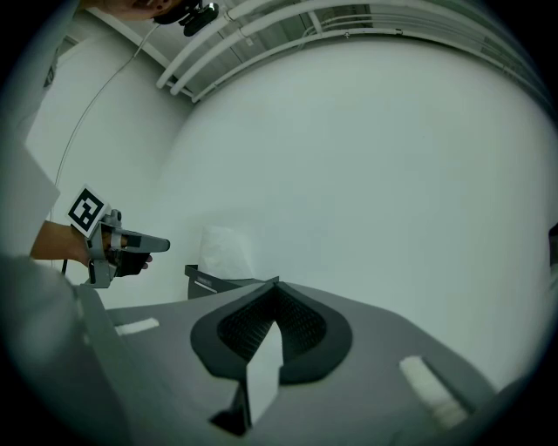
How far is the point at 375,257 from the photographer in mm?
226

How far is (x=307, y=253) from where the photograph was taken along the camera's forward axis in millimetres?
284

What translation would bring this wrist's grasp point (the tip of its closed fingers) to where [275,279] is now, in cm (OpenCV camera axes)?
(0.0, 8.4, 18.5)

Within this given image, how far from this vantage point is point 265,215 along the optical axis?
0.35 meters

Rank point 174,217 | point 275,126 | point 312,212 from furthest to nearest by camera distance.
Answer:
point 174,217 > point 275,126 > point 312,212

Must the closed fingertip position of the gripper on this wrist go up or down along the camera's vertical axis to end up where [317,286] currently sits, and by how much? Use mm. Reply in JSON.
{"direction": "down", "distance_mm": 88}

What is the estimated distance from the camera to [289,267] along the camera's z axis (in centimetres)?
29.3

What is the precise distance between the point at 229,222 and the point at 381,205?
0.41m

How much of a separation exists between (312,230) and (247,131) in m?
0.50

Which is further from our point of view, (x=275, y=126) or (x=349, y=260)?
(x=275, y=126)

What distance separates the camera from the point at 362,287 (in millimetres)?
223

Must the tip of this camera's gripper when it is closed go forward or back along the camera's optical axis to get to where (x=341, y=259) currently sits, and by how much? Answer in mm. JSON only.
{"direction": "forward", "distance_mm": 147}

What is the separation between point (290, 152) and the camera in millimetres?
368

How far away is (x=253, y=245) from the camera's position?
0.34 metres

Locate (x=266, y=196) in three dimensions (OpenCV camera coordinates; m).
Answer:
(-0.036, -0.068, 0.365)

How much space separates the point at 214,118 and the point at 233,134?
0.44 metres

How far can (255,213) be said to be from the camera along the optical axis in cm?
36.7

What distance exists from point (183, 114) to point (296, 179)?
190.1 cm

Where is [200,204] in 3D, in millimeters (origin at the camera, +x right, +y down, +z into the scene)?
(-321, -67, 494)

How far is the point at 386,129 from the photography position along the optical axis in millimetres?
256

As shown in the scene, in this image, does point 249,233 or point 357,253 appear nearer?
point 357,253

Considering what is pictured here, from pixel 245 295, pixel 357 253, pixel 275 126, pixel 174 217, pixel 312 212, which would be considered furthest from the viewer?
pixel 174 217

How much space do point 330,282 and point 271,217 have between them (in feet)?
0.69

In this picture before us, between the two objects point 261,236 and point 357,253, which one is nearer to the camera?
point 357,253

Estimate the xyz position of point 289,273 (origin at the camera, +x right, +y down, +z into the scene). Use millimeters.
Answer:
(23, 123, 290)

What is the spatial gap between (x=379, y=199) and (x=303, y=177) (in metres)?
0.19

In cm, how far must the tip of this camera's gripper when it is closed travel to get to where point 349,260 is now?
20.8
